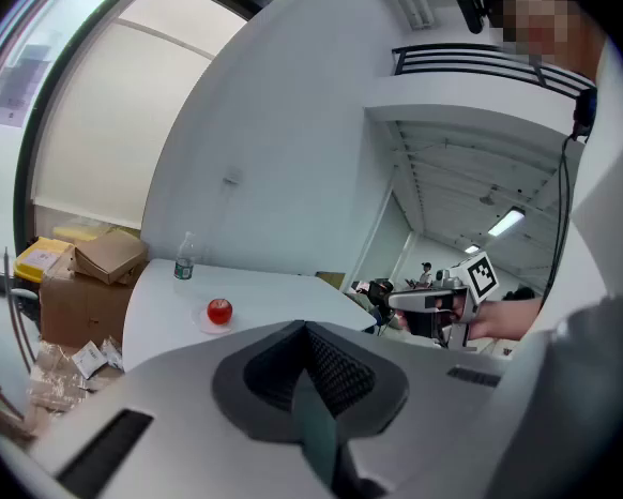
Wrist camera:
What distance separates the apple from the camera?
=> about 0.42 m
